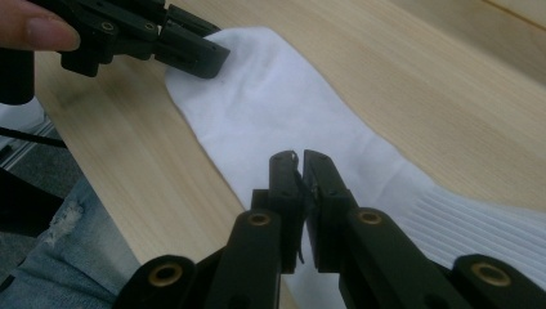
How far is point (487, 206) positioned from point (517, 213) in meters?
0.012

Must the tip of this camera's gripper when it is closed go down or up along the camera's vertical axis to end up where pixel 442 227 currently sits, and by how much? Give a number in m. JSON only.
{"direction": "down", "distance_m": 0.029}

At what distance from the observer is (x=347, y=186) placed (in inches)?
5.97

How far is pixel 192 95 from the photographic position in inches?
7.46

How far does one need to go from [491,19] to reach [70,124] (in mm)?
286

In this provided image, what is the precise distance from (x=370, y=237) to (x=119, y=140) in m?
0.187

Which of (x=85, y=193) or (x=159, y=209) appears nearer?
(x=159, y=209)

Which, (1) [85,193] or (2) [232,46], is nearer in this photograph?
(2) [232,46]

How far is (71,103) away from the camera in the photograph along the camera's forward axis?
212 millimetres

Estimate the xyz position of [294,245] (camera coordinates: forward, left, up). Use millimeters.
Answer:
(73, -6, -24)

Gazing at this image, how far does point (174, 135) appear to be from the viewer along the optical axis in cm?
18.5

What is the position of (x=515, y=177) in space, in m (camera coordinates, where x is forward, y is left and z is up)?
(0.136, -0.119, -0.011)

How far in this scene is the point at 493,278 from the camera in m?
0.051

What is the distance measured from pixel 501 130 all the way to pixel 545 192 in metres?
0.034

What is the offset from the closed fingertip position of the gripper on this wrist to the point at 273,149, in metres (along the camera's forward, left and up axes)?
(0.054, 0.008, 0.009)

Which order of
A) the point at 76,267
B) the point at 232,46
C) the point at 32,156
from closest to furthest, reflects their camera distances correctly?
the point at 232,46, the point at 76,267, the point at 32,156

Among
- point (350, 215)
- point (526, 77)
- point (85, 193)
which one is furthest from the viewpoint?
point (85, 193)

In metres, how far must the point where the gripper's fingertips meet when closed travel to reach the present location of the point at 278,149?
0.054

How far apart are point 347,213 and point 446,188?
0.100 m

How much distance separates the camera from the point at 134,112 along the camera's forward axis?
19.7 cm

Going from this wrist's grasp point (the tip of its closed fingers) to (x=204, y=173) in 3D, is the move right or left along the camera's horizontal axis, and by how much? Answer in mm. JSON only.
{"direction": "left", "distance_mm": 51}

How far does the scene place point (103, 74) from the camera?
8.42 inches

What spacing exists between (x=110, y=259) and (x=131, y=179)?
84mm

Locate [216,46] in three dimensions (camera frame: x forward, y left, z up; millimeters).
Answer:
(177, 35, 68)

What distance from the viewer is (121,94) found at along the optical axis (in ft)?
0.670

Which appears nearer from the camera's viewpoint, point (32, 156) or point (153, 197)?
point (153, 197)

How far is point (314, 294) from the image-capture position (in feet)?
0.462
